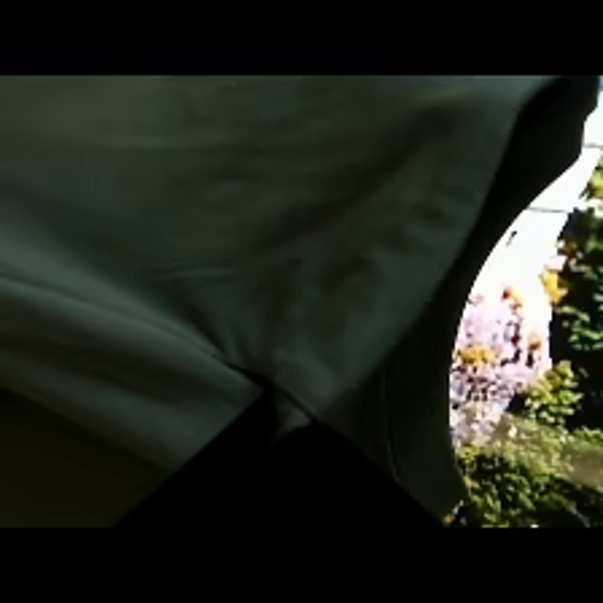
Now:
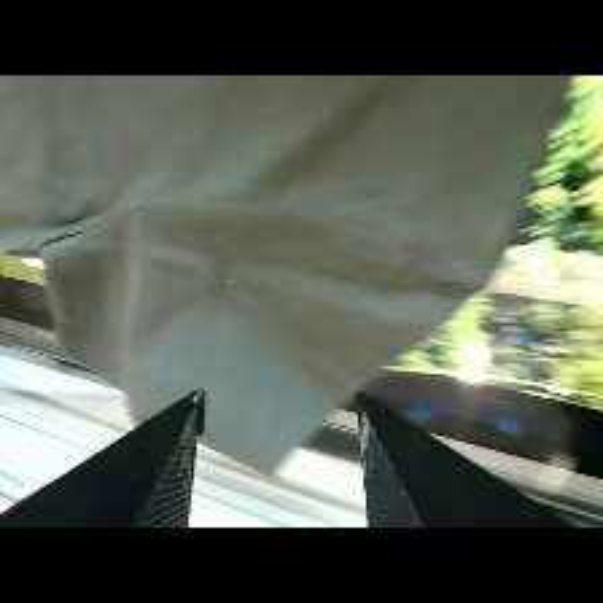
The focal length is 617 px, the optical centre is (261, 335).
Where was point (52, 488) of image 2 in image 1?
on the gripper
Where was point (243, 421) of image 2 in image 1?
out of view
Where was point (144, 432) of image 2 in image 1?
on the gripper
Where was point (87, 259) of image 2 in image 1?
out of view
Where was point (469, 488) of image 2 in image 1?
on the gripper
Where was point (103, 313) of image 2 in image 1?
out of view
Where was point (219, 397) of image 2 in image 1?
out of view
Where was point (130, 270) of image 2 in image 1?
out of view
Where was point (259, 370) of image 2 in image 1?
out of view
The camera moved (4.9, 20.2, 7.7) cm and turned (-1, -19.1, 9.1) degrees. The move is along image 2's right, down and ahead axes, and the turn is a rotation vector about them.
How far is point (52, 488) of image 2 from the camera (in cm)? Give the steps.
Match in image 1: it moves with the camera, so can't triangulate
Depth ≈ 10.9 cm
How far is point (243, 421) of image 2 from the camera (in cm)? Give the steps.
Match in image 1: out of view, so can't triangulate
Depth ≈ 31.4 cm
